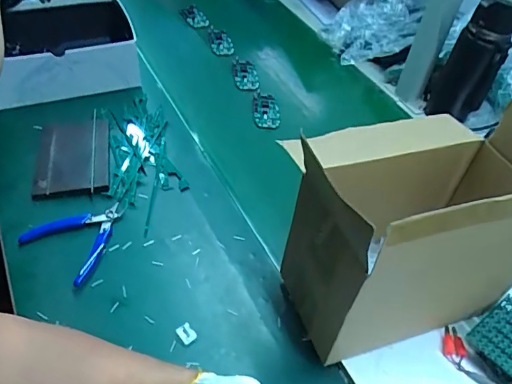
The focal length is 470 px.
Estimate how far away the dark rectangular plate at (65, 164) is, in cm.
66.2
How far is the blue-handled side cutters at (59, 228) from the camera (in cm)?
57.8
